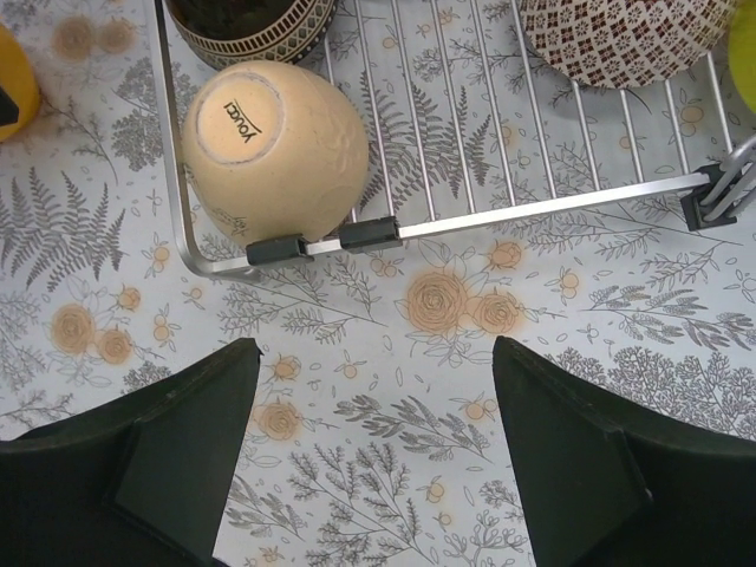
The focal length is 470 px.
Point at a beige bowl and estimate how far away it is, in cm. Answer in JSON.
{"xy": [277, 141], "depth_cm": 22.6}
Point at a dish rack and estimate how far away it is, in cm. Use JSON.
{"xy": [715, 186], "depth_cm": 22.8}
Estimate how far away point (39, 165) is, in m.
0.379
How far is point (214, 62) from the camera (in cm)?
28.8
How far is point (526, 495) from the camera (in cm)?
11.7
